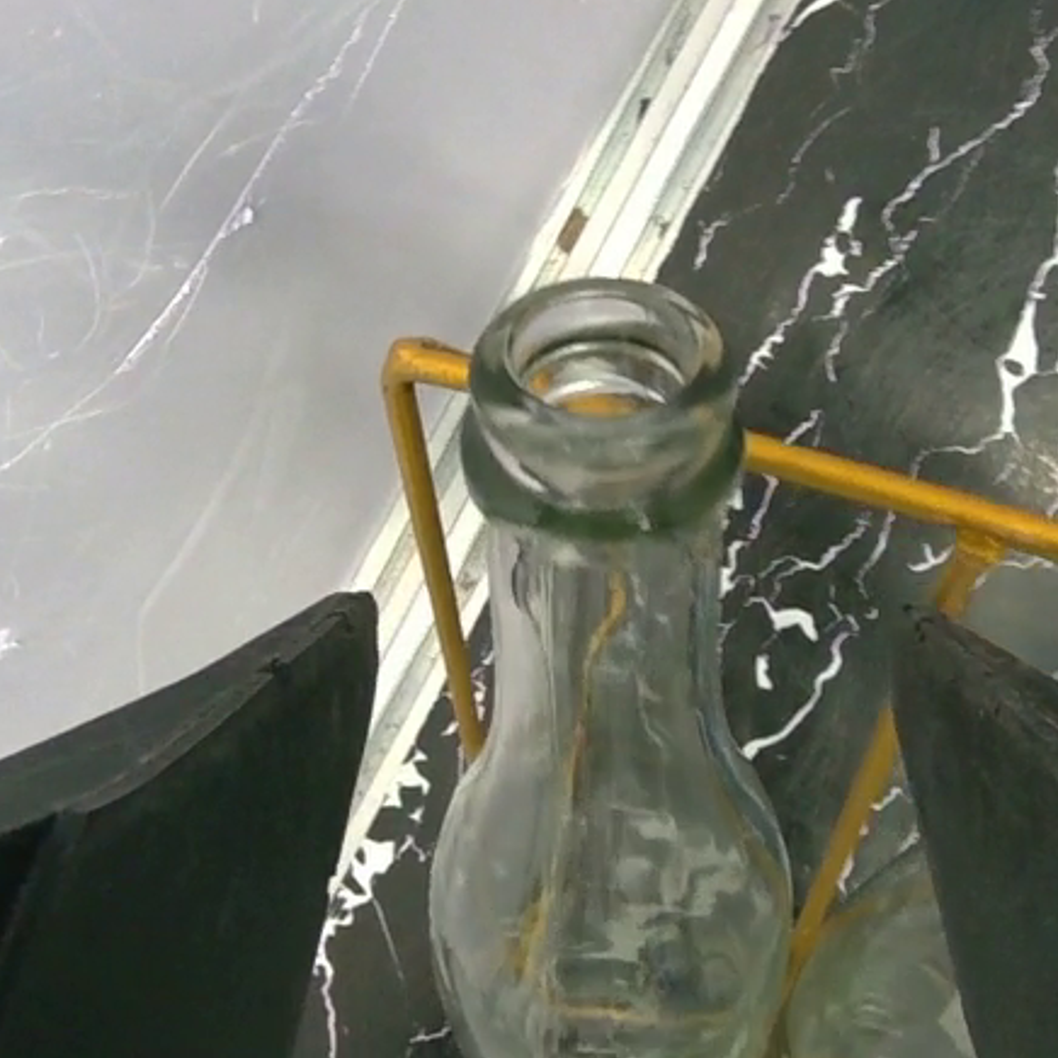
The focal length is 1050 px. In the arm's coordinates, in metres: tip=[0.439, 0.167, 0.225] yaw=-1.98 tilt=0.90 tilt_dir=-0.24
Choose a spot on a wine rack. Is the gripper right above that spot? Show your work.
Wine rack: at (899, 496)
Going straight down, the gripper lands at: (765, 550)
Gap right in the image ~ 0.037 m
Gap up in the image ~ 0.018 m
Image right, in the arm's axes = (cos(yaw), sin(yaw)) = (cos(-1.98), sin(-1.98)) = (-0.398, -0.917)
Image up, in the arm's axes = (-sin(yaw), cos(yaw)) = (0.917, -0.398)
Move = gap right * image right + gap up * image up = 0.037 * (-0.398, -0.917) + 0.018 * (0.917, -0.398) = (0.002, -0.041) m
New position = tip + move = (0.439, 0.167) + (0.002, -0.041) = (0.441, 0.126) m
Length of the move = sqrt(0.002**2 + (-0.041)**2) = 0.041 m
Lined up (within 0.02 m)? 0.041 >= 0.02, so no
